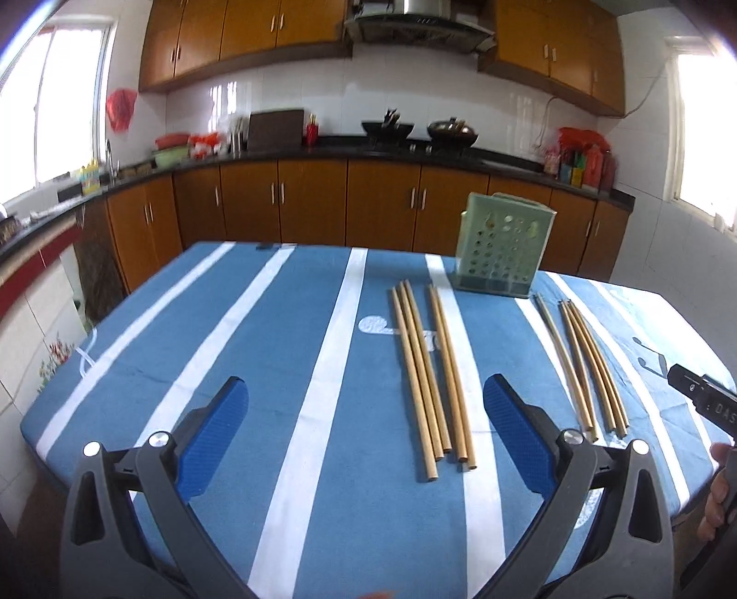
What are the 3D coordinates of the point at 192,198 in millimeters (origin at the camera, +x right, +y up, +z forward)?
(-1085, 631, 1427)

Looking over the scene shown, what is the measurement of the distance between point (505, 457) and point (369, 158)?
54.98 inches

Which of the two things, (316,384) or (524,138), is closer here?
(316,384)

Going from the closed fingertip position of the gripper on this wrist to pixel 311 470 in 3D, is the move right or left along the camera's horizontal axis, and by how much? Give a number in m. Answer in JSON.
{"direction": "left", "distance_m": 0.039}

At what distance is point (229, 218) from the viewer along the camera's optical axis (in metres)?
1.493

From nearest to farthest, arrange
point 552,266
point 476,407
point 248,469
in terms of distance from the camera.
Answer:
1. point 248,469
2. point 476,407
3. point 552,266

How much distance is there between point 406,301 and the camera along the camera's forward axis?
0.357m

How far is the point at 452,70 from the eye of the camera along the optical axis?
4.583 feet

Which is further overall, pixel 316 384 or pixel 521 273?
pixel 521 273

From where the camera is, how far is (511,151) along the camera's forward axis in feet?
5.416

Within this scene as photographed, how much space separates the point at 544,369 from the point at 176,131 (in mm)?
2730

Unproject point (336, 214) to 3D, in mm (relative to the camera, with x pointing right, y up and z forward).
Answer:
(-164, 461, 1461)

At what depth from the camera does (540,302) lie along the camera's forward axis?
0.381 metres

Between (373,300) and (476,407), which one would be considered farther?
(373,300)

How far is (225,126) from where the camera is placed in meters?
1.607

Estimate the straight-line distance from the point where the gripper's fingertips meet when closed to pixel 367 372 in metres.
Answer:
0.130

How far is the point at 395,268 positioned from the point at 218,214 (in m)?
1.476

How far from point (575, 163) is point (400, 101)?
1351 millimetres

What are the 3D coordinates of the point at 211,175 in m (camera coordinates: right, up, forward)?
(-0.907, 0.727, 1.351)

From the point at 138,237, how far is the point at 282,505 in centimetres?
165.1

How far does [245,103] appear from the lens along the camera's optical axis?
158.1 cm

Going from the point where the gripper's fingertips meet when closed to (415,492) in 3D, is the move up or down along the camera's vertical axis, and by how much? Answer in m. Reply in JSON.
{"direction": "down", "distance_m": 0.096}

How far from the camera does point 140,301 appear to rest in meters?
0.322

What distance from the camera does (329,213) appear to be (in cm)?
146.0

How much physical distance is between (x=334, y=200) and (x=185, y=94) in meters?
1.763

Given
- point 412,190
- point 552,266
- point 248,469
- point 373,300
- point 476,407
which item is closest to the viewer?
point 248,469

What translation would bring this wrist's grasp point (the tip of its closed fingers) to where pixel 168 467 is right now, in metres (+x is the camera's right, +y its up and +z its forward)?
(-0.054, -0.011, -0.077)
